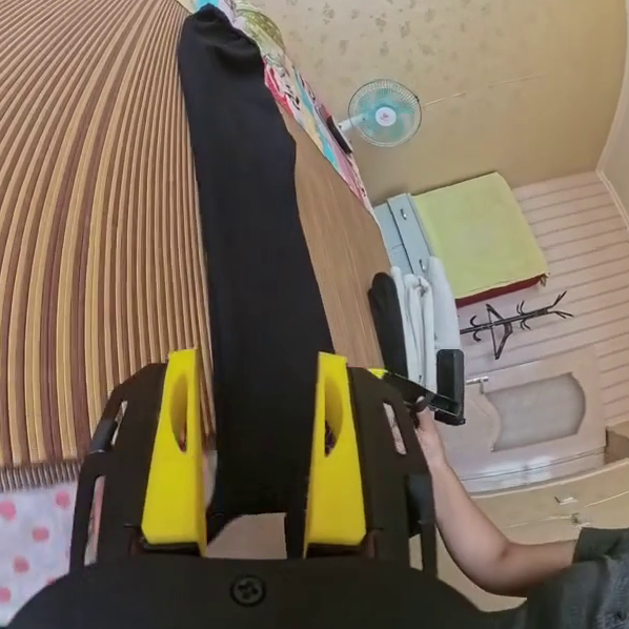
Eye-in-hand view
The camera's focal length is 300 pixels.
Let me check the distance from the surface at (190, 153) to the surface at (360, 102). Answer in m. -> around 1.59 m
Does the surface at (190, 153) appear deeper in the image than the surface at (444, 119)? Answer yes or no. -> no
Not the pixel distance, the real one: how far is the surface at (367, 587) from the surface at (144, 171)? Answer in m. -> around 0.34 m
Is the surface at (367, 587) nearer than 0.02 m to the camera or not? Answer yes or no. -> no
